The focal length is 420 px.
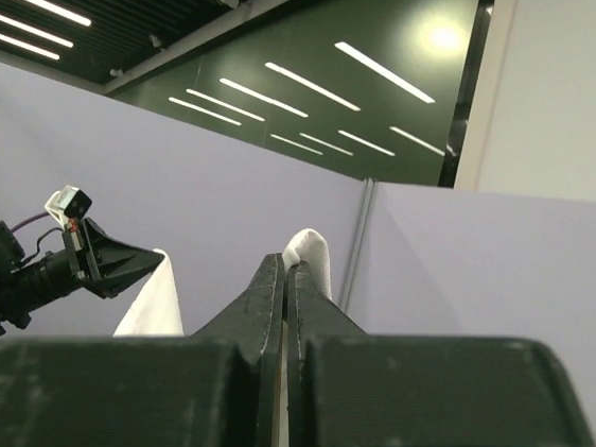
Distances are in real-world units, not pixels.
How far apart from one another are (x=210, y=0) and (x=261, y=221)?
2700 millimetres

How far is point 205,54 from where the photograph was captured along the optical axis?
3.512 m

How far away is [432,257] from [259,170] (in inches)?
19.09

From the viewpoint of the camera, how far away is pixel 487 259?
3.089 ft

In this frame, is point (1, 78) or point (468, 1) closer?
point (1, 78)

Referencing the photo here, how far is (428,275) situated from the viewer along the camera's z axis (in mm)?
1047

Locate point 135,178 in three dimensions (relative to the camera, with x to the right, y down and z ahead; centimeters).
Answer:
(-34.0, -9.3, 86.0)

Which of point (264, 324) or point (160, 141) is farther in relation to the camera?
point (160, 141)

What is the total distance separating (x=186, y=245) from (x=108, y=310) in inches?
8.18

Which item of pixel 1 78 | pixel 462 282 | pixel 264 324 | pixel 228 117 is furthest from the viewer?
pixel 228 117

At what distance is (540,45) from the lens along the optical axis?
1.175 m

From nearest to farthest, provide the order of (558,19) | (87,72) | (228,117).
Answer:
(558,19) < (228,117) < (87,72)

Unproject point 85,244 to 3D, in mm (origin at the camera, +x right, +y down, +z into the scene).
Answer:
(-273, 27, 529)

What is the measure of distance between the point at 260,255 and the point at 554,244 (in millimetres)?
646

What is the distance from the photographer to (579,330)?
78.4 centimetres

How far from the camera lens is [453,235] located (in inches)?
40.00

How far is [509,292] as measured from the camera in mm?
892

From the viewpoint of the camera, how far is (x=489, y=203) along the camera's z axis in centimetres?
95.9

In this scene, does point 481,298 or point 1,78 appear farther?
point 481,298

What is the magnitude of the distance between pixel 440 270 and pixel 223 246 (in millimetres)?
532

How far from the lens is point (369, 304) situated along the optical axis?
1.165 metres

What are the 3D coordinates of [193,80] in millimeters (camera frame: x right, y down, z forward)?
(-906, -1243, 3560)

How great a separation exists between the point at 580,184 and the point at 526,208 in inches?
9.75
